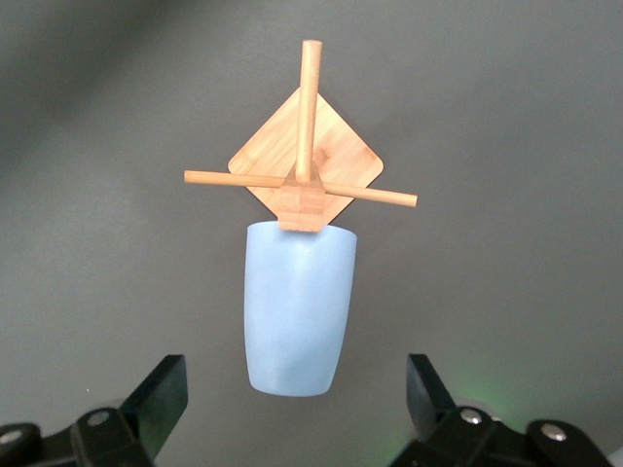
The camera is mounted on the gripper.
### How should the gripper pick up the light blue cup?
Close the jaws gently on opposite sides of the cup and keep clear of the wooden pegs as it lifts.

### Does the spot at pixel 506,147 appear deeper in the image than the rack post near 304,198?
yes

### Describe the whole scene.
A wooden stand with a square base and several round pegs sits on a plain grey surface, seen from above. A light blue cup is right next to it, toward the bottom of the picture. Two black gripper fingers reach in from the lower corners.

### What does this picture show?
It shows a light blue cup and a wooden peg stand on a grey surface, with a black gripper's fingers at the bottom edge.

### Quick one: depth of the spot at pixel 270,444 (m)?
0.642 metres

